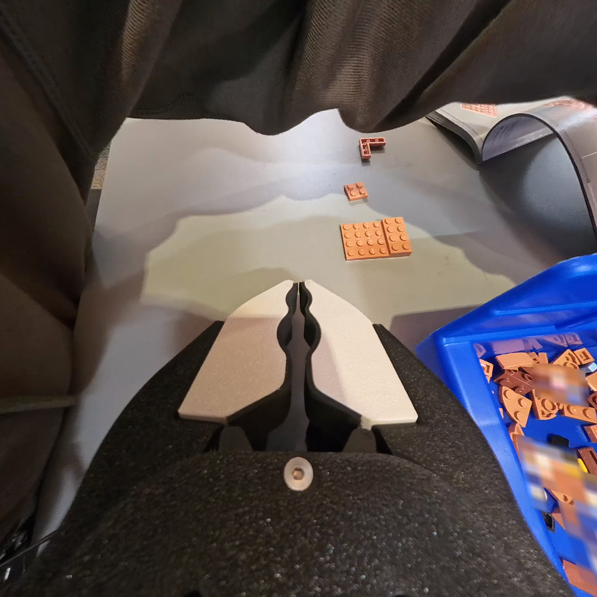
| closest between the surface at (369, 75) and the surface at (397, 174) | The surface at (369, 75) |
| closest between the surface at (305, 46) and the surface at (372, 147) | The surface at (305, 46) |
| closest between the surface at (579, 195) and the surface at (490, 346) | The surface at (490, 346) |
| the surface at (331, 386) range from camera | 7 centimeters |
